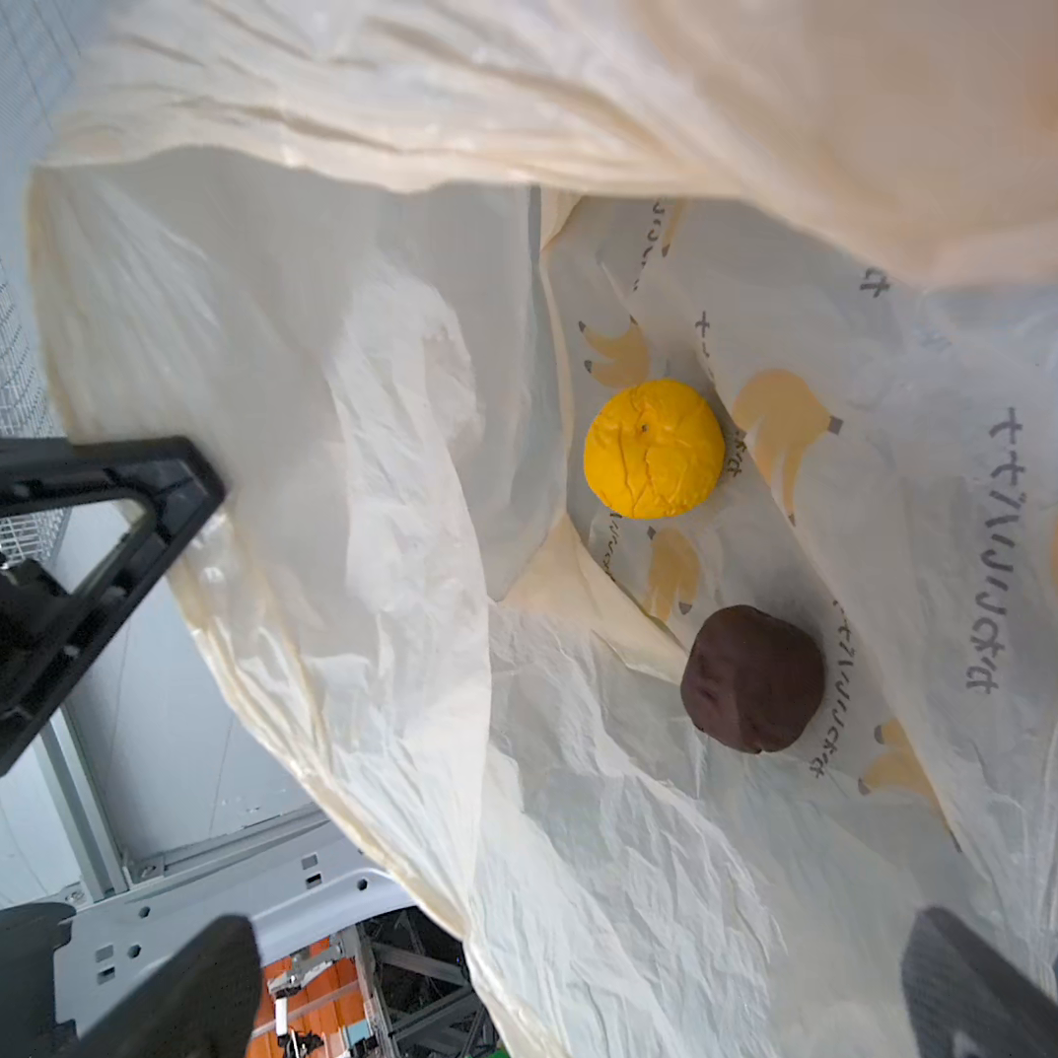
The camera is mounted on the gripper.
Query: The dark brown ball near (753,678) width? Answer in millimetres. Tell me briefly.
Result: I'd estimate 59 millimeters.
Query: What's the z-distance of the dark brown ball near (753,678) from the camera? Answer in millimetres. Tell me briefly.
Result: Around 286 millimeters.
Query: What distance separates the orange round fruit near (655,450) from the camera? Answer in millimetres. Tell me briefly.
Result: Looks like 301 millimeters.
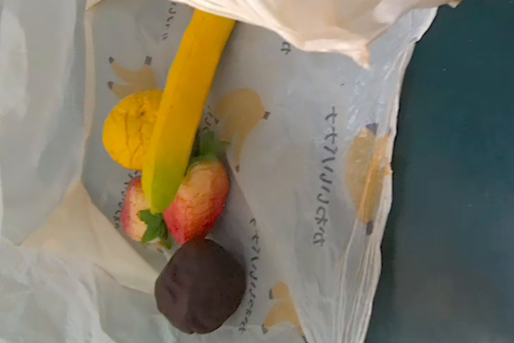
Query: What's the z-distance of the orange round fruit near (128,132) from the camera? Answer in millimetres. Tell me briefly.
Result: Around 379 millimeters.
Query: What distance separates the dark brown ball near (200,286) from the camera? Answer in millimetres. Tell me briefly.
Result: Looks like 344 millimeters.
